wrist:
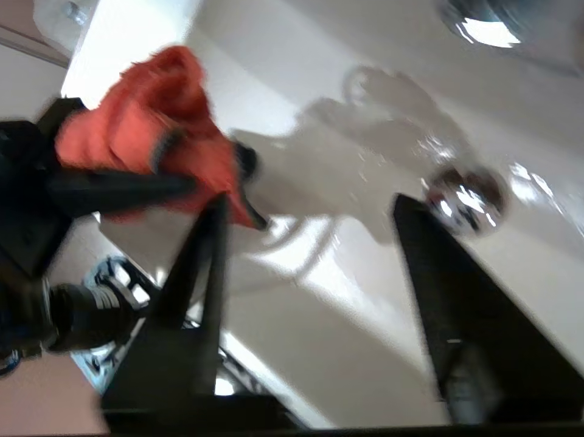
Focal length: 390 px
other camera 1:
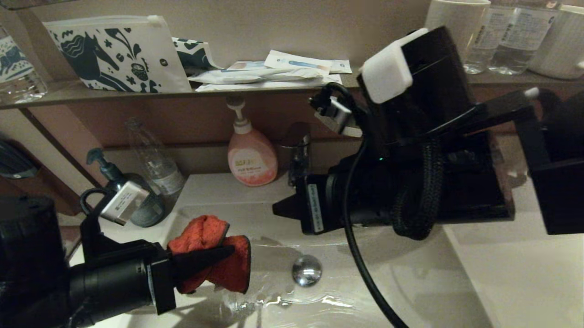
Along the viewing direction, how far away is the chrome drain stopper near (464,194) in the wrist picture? 35.8 cm
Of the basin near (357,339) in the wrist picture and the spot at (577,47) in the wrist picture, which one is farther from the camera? the basin near (357,339) in the wrist picture
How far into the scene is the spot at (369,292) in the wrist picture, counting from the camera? 39.5 cm
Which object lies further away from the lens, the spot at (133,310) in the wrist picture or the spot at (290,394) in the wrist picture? the spot at (133,310) in the wrist picture
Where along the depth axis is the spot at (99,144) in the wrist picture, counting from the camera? 23.0 cm
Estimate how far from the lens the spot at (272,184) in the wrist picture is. 44.6 cm
